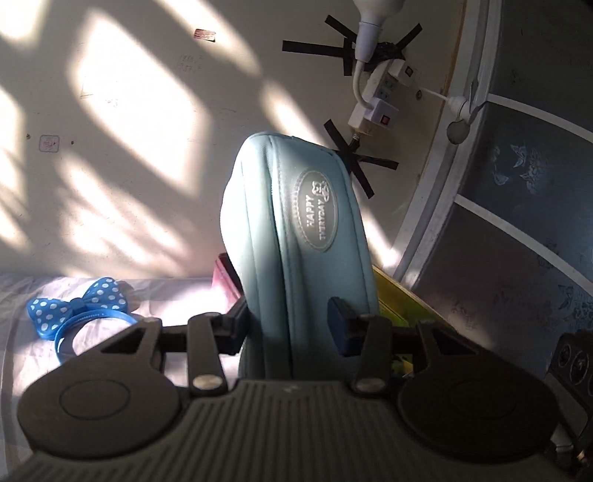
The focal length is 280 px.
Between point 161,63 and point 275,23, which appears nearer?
point 161,63

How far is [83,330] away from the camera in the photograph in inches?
10.54

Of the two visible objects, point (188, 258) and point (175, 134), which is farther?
point (188, 258)

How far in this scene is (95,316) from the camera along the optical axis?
0.964 feet

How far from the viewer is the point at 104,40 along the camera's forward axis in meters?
0.225

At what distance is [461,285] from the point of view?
22.46 inches

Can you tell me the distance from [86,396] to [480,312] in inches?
27.62

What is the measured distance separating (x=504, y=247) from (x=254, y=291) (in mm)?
603

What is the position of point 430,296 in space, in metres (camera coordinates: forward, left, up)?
(0.646, -0.370, -0.150)

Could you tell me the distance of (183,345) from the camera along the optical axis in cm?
8.8

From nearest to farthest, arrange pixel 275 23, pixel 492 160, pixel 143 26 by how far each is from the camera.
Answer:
pixel 143 26 < pixel 275 23 < pixel 492 160

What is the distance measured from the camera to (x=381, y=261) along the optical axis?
2.317ft

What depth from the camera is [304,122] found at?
421mm

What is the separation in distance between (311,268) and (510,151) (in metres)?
0.620

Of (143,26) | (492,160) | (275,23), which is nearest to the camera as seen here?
(143,26)

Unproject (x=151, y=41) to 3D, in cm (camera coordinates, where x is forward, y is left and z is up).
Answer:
(25.8, 18.0, 25.7)

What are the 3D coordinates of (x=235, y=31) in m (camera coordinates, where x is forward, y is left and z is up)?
(0.301, 0.075, 0.289)

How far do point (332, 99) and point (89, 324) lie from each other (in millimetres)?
503

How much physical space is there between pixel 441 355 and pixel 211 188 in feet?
1.291

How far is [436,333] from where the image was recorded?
8.2 centimetres

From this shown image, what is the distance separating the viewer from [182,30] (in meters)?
0.269

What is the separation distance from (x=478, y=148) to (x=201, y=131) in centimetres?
60.5

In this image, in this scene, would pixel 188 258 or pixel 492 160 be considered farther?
pixel 492 160
